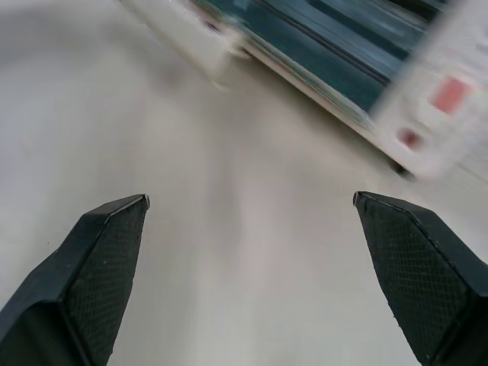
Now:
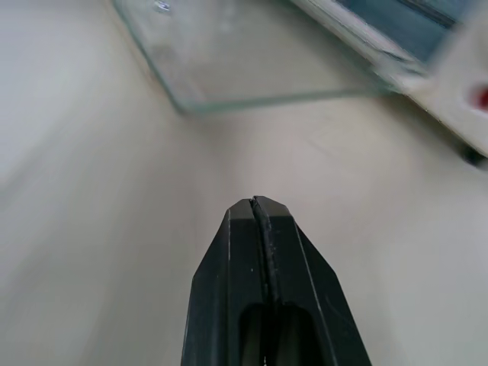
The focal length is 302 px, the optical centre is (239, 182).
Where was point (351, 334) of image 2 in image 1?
on the gripper
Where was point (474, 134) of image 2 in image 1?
[404, 159]
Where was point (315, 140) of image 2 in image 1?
[300, 171]
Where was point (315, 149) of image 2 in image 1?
[302, 178]
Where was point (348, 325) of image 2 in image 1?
on the gripper
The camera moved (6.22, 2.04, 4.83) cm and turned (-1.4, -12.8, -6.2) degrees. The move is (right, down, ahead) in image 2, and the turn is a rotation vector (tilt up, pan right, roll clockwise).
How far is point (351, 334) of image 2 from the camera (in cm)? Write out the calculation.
In image 1: it moves with the camera, so can't triangulate
Depth: about 5.5 cm
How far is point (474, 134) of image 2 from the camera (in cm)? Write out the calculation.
In image 1: (404, 159)
Lens distortion: small
With the camera's turn undone = (404, 159) rotated by (1.4, 12.8, 6.2) degrees = (508, 172)
Parallax in y = 172 - 134 = 38 px
Pixels from centre = 172 - 182 = -10 px
Depth = (focal length * move down - pixels from centre * move ahead) / parallax = (302 * 2.04 - (-10) * 4.83) / 38 = (616.08 - (-48.3)) / 38 = 664.38 / 38 = 17.5 cm
